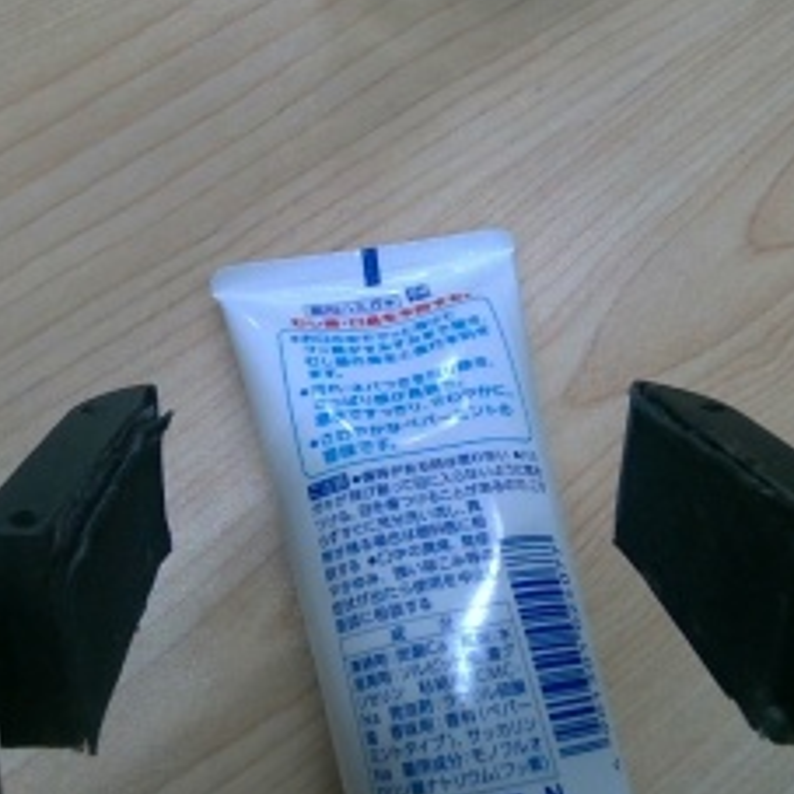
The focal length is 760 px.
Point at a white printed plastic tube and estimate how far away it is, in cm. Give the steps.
Location: (421, 533)
Opposite edges: (296, 567), (559, 510)
Size in pixels = sqrt((559 - 296)**2 + (567 - 510)**2) = 269 px
Real size ~ 4.5 cm
Depth = focal length * real size / size in pixels = 760 * 4.5 / 269 = 12.7 cm
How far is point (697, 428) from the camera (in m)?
0.08
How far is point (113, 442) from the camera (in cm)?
8.5
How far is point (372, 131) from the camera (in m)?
0.17
